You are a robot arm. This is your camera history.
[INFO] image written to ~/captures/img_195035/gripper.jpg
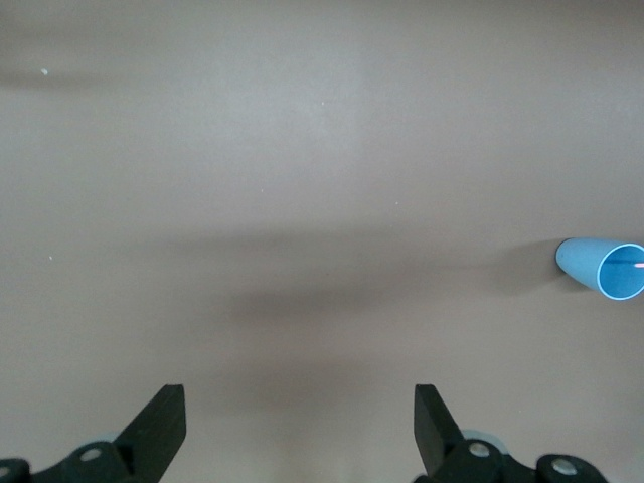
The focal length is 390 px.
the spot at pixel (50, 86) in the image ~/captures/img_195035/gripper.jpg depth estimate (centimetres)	50.1
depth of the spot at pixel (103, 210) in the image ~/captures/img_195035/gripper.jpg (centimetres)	54.0
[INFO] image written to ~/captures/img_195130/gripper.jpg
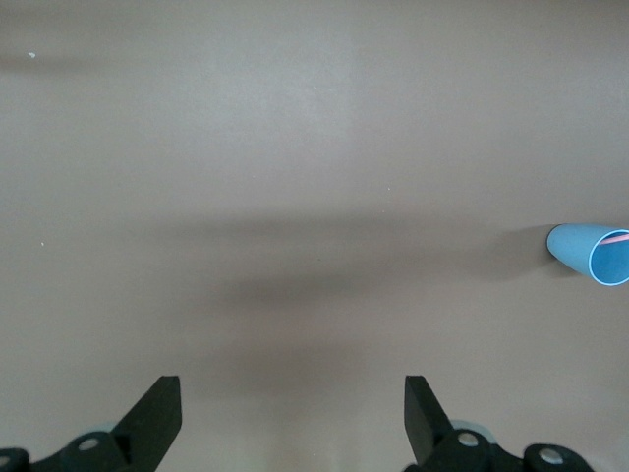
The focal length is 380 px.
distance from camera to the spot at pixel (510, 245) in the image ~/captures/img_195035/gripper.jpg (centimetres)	60.5
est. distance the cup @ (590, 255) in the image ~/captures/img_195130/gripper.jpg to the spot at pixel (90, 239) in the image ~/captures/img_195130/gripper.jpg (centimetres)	69.1
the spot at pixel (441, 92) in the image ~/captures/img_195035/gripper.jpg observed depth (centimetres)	54.4
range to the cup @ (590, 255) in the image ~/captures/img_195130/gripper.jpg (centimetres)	50.7
